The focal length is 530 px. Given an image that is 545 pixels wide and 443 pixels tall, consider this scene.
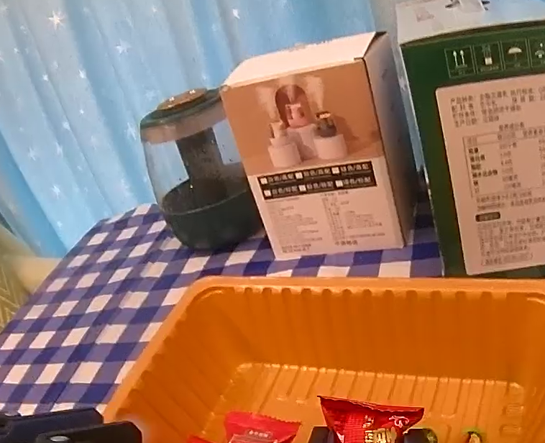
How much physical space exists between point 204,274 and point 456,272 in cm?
27.1

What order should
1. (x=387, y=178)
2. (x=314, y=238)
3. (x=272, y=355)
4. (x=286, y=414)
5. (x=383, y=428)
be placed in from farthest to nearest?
1. (x=314, y=238)
2. (x=387, y=178)
3. (x=272, y=355)
4. (x=286, y=414)
5. (x=383, y=428)

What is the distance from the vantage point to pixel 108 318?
21.54 inches

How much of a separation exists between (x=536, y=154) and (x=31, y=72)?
109.5 centimetres

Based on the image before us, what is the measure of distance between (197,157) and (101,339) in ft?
0.69

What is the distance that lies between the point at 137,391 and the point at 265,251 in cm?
25.9

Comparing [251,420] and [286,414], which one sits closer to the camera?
[251,420]

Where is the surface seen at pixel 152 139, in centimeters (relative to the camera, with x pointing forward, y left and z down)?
(56.4, 13.0, -8.9)

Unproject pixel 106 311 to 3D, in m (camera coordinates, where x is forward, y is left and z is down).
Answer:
(0.561, 0.183, 0.091)

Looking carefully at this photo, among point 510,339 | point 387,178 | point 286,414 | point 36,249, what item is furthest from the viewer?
point 36,249

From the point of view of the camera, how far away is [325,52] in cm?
46.1

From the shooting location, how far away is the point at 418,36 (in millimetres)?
328

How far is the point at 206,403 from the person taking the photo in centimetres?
37.3

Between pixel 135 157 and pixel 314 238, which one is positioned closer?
pixel 314 238

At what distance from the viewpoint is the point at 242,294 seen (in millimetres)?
383

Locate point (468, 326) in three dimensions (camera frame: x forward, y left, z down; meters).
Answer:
(0.308, -0.119, 0.062)

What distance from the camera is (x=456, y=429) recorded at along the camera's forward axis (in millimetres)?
292

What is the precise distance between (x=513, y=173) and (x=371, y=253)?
0.18m

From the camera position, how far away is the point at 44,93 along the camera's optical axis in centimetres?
111.4

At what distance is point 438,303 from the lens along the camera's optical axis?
31.3cm

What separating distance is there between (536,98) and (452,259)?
139mm

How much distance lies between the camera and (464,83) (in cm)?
32.6

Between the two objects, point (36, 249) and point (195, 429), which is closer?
point (195, 429)
